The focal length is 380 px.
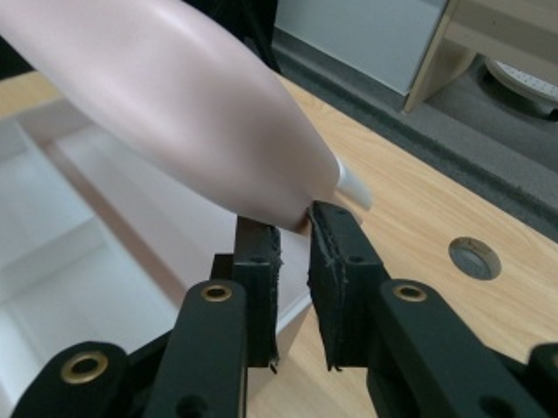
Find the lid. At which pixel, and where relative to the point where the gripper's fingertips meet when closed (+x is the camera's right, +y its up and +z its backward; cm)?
(178,105), offset (-2.4, 2.8, 3.4)

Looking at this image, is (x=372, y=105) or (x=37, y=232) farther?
(x=372, y=105)

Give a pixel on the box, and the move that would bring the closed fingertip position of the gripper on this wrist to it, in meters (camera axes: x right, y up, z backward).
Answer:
(2, 227), offset (-0.168, -0.005, -0.104)

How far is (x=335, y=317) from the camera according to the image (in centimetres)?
8.1

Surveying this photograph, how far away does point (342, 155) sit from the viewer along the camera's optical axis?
44.7 cm

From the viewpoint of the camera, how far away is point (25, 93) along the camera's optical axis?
1.504ft

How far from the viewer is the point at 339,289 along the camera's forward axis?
0.079m

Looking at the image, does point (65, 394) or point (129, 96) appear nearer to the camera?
point (65, 394)

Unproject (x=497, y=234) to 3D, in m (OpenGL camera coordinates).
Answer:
(0.221, -0.026, -0.395)

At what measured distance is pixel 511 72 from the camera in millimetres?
1650

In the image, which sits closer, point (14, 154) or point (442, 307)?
point (442, 307)

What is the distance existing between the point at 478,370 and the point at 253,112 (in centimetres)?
6.2

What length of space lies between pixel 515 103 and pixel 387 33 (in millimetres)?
695

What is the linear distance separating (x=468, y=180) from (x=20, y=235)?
1.388 meters

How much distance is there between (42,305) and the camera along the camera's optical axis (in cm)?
19.5

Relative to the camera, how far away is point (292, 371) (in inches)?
11.03

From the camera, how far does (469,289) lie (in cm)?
34.7

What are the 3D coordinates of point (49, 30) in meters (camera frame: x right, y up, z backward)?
(-0.048, 0.037, -0.076)

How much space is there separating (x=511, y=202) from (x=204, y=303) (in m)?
1.451
